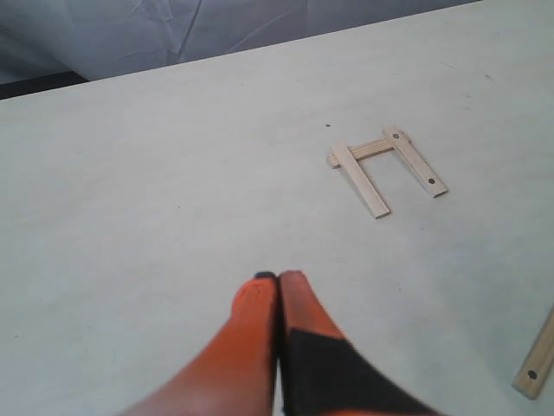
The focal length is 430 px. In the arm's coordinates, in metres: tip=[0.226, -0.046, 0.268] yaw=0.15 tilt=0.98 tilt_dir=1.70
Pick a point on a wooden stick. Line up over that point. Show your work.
Wooden stick: at (377, 207)
Going straight down, the gripper lands: below the picture
Error right in the picture ≈ 0.123 m
Error up in the picture ≈ 0.220 m
Picture right, in the arm's axes = (cos(yaw), sin(yaw)) = (cos(0.15), sin(0.15)) = (0.989, 0.149)
Picture up, in the arm's axes = (-sin(yaw), cos(yaw)) = (-0.149, 0.989)
Move = error right × picture right + error up × picture up = 0.123 × (0.989, 0.149) + 0.220 × (-0.149, 0.989) = (0.089, 0.236) m
New position = tip + move = (0.226, -0.046) + (0.089, 0.236) = (0.315, 0.190) m
Distance to move = √(0.089² + 0.236²) = 0.252 m
Lined up before moving (within 0.02 m)? 0.252 ≥ 0.02, so no
